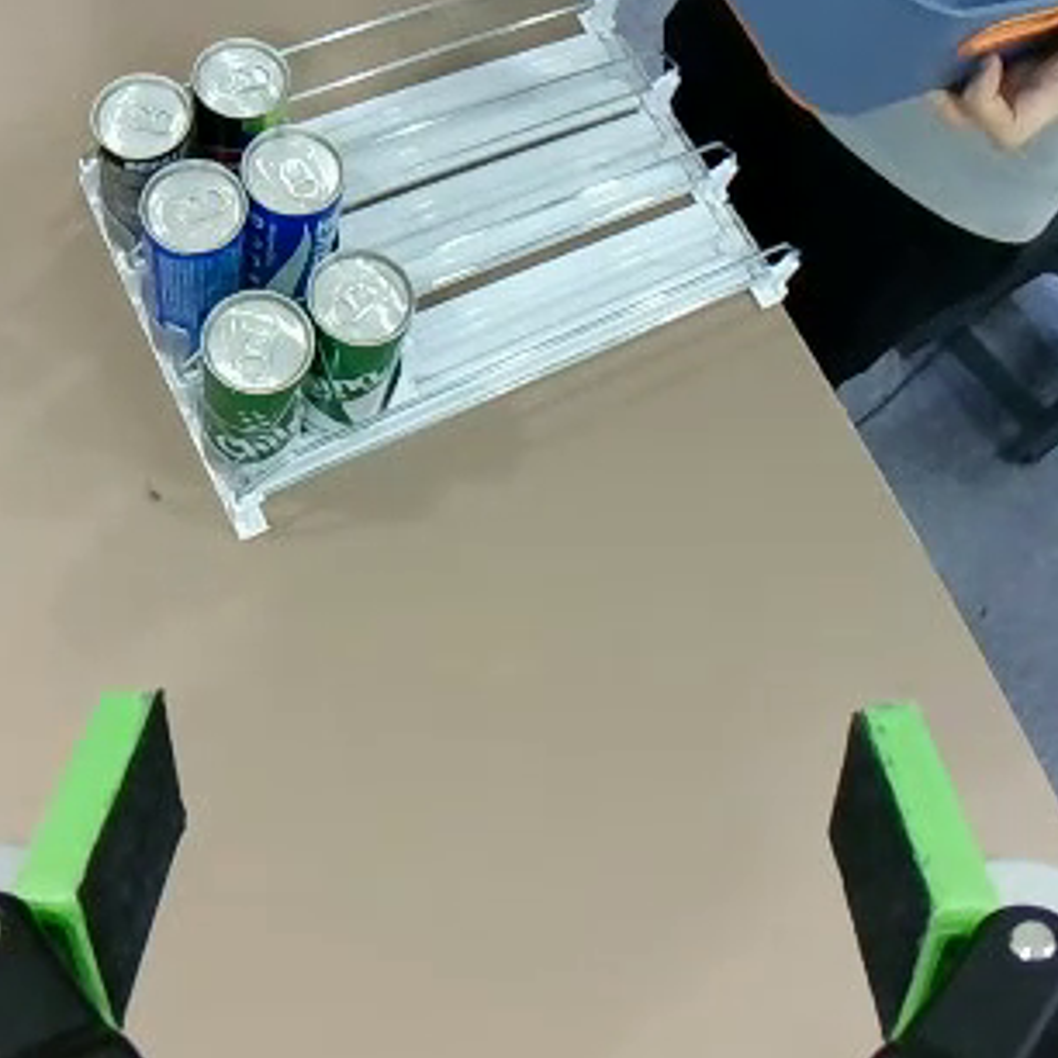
### If a spotlight crossed the photo starting at the left edge, would it light the blue bin at x=859, y=25 after or before lighting the centre?
after

### If the centre marker had to be moved to sit on the blue bin at x=859, y=25, should the marker go left or right?
right

